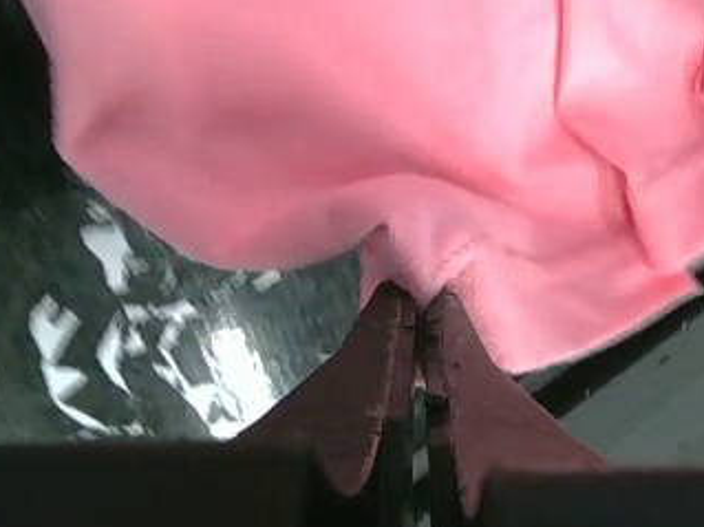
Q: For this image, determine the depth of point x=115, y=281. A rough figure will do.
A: around 0.17 metres
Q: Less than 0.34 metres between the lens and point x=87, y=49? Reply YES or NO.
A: YES
